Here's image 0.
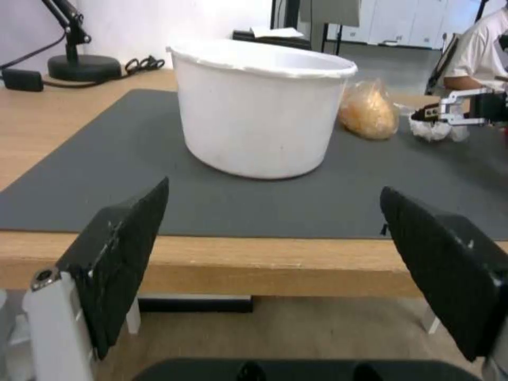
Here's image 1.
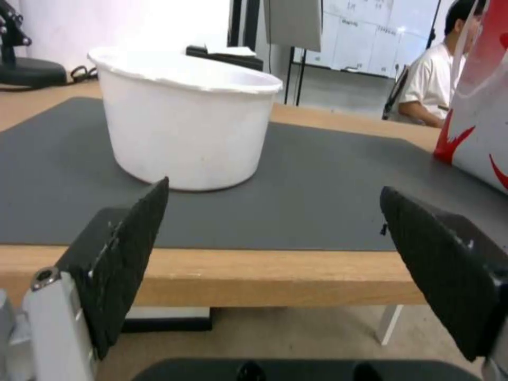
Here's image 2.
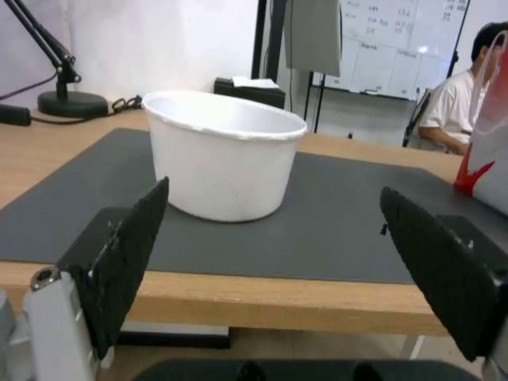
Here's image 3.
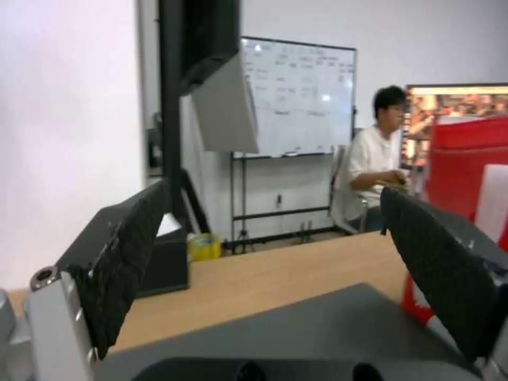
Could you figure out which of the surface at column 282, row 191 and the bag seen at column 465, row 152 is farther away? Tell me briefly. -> The surface at column 282, row 191.
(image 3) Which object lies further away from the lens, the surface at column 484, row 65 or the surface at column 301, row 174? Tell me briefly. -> Probably the surface at column 484, row 65.
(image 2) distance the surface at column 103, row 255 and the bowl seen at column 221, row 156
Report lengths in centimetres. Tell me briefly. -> Close to 22 centimetres.
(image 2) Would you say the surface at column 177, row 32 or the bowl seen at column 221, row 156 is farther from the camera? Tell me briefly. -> The surface at column 177, row 32 is further.
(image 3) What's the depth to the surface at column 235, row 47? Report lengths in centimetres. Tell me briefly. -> Close to 61 centimetres.
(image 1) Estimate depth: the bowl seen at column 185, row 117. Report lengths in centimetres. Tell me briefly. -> Maybe 25 centimetres.
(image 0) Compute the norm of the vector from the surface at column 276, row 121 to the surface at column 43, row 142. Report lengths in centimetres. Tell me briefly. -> About 30 centimetres, straight-line.
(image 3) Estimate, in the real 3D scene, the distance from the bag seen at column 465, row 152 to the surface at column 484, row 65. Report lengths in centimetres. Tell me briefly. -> Close to 515 centimetres.
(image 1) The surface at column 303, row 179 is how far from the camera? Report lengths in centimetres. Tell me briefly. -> Maybe 38 centimetres.
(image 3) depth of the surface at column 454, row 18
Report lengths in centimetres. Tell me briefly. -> Estimated at 364 centimetres.
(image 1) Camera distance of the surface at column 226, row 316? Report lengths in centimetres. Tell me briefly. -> It's roughly 120 centimetres from the lens.
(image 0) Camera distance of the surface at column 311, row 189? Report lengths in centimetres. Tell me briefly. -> It's about 30 centimetres away.
